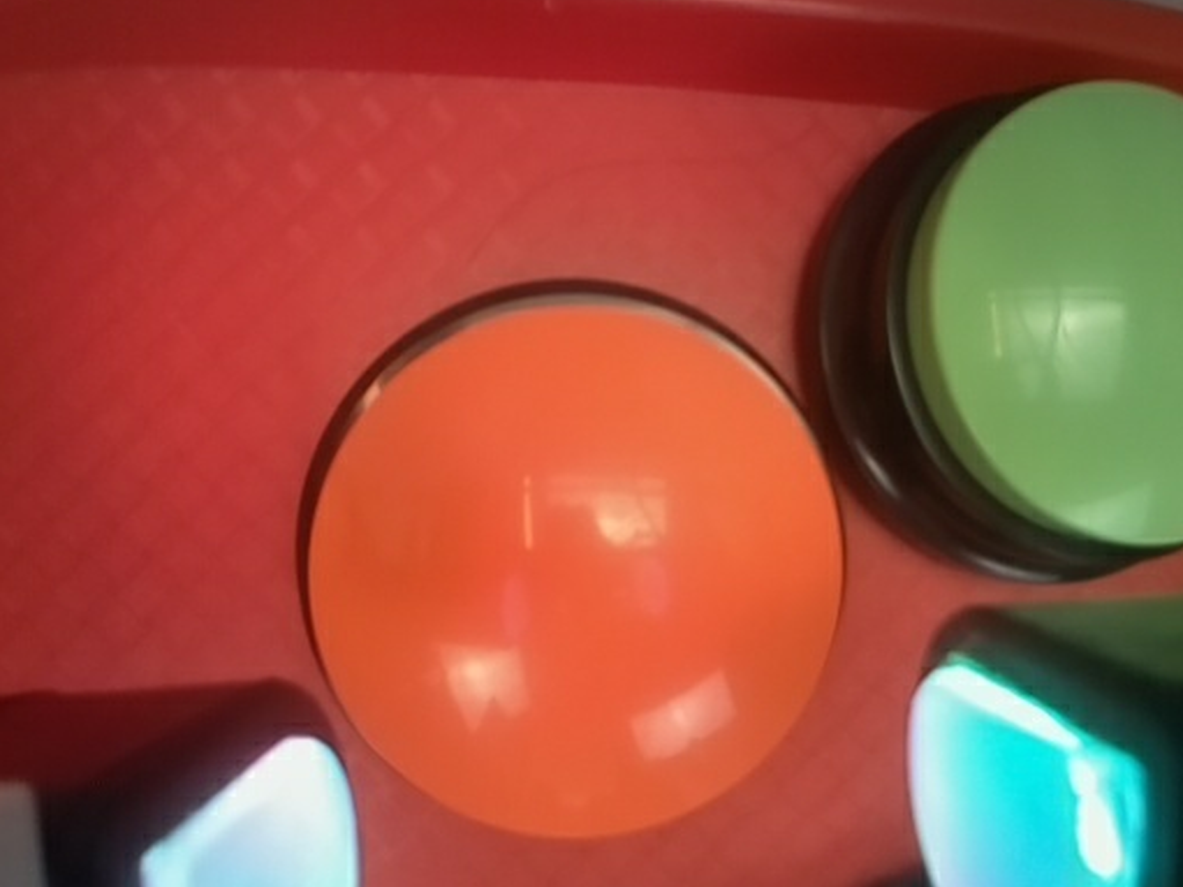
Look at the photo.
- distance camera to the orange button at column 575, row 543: 98 mm
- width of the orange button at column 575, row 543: 69 mm
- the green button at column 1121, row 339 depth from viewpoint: 106 mm
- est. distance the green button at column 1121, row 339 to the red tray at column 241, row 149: 142 mm
